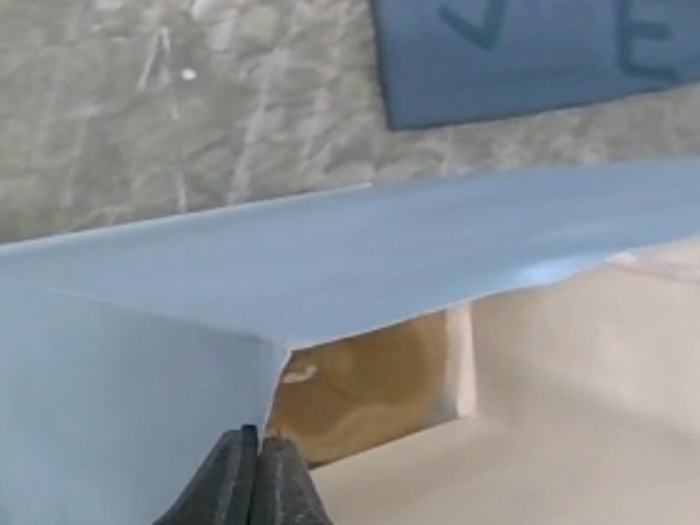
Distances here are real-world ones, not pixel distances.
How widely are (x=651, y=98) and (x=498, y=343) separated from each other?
0.214 m

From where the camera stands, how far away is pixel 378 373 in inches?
17.43

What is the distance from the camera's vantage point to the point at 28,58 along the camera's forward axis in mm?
390

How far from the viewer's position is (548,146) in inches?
20.91

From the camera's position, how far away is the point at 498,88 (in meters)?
0.504

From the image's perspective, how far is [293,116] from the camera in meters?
0.452

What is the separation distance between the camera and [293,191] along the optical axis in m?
0.451

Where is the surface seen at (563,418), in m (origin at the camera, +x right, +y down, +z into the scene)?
(0.089, 0.065, 0.408)

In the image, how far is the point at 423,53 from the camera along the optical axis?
480mm

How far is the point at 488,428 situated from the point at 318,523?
34.5cm

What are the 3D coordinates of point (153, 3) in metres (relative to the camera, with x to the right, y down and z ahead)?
(-0.083, -0.108, 0.418)

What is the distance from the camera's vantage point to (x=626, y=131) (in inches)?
22.13

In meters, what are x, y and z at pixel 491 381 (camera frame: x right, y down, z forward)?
(0.063, 0.054, 0.443)

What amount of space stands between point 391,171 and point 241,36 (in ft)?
0.315

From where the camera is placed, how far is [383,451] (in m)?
0.440
